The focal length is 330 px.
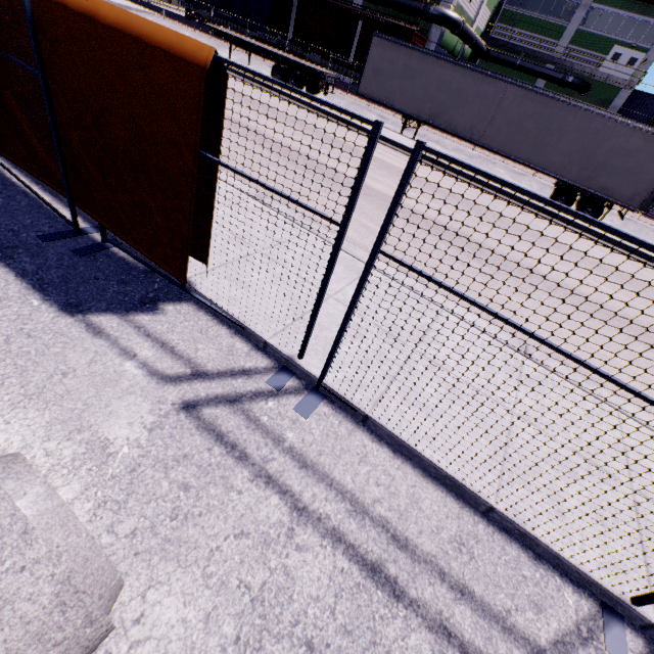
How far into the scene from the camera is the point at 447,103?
54.7 ft

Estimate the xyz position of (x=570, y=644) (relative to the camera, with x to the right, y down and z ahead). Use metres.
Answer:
(1.67, 2.18, 2.24)

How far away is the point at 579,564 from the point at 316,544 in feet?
6.75

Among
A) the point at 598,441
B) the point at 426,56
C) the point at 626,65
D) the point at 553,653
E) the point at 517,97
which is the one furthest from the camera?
the point at 626,65

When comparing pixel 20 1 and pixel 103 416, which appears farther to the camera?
pixel 20 1

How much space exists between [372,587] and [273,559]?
685 mm

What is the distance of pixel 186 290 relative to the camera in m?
3.65

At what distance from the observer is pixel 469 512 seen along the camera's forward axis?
9.02 feet

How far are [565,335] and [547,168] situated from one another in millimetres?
13732

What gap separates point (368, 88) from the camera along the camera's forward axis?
727 inches

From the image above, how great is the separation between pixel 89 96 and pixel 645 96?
93.8m

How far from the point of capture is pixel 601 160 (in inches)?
566

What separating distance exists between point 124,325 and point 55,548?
2.30 metres

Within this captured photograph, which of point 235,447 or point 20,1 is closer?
point 235,447

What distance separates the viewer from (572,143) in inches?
577

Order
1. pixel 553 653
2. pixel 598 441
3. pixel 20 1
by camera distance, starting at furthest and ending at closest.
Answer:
pixel 598 441
pixel 20 1
pixel 553 653

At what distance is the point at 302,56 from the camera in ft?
97.0

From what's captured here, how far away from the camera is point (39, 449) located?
7.28 ft

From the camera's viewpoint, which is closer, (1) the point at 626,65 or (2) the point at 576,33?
(1) the point at 626,65

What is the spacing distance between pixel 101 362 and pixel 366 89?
2130 centimetres

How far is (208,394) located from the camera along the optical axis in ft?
9.46

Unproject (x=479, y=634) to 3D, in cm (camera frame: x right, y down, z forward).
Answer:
(100, 201, 214)

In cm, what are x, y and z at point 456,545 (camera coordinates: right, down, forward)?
(100, 168, 252)
